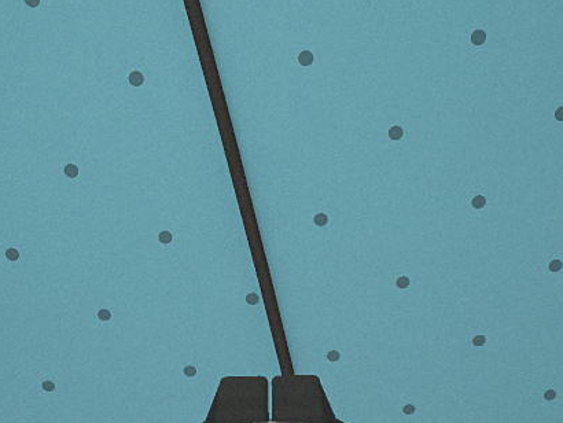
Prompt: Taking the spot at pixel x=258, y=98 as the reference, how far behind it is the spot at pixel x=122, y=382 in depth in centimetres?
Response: By about 2.8 cm.

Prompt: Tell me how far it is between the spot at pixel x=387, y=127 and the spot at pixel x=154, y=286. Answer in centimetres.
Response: Somewhere around 8.7 cm.

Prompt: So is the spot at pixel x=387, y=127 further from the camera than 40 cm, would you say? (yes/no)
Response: No.

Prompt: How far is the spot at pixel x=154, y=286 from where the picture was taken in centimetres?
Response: Its depth is about 19.7 cm.

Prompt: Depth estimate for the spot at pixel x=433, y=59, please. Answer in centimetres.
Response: Close to 17.7 cm.

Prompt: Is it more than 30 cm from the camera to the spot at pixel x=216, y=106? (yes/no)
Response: No.

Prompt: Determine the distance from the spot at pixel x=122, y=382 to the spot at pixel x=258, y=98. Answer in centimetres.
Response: They're about 10.5 cm apart.

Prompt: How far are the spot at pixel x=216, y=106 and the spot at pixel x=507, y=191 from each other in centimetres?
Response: 9.0 cm or so.

